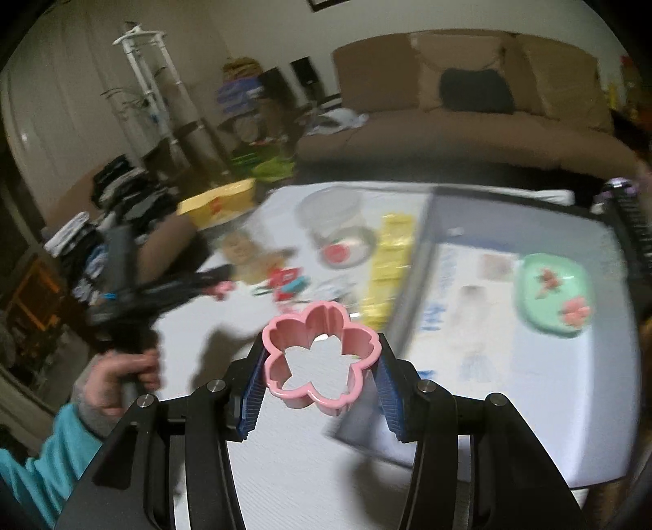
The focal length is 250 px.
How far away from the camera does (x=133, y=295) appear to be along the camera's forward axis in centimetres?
18.4

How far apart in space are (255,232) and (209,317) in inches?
7.62

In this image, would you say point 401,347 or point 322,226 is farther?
point 322,226

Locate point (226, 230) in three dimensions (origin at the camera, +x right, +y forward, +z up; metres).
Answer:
(-0.167, 0.425, 0.070)

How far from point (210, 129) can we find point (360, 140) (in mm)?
864

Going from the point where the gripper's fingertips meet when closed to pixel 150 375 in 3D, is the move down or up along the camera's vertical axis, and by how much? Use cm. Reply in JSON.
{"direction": "down", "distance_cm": 6.9}

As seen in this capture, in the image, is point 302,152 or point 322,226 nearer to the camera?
point 322,226

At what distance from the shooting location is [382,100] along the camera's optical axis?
1210 mm

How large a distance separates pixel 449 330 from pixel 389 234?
8.97 inches

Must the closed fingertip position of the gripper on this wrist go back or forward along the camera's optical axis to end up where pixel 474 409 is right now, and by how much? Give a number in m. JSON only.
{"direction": "back", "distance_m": 0.070}

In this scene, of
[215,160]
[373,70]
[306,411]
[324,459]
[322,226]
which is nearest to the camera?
[324,459]

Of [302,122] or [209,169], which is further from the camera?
[209,169]

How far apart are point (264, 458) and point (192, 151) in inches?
69.65

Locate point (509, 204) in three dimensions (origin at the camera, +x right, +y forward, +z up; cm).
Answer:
(25.3, 25.6, 8.8)

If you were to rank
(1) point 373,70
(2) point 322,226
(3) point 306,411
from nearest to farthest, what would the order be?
(3) point 306,411 < (2) point 322,226 < (1) point 373,70

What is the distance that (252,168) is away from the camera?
4.974ft

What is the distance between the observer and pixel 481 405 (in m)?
0.060

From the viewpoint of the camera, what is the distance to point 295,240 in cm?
54.1

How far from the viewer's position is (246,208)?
0.410 meters

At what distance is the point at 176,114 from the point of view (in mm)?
1188

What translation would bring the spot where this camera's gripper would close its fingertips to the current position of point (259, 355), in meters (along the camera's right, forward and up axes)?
(-0.026, -0.032, 0.002)

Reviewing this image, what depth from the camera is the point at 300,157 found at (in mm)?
1192

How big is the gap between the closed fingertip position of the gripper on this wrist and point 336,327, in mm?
10

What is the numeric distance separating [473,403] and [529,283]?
321 mm

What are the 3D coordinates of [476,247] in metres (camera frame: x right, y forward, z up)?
(0.236, 0.326, 0.034)

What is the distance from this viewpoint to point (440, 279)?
313 millimetres

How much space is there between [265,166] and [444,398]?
5.107ft
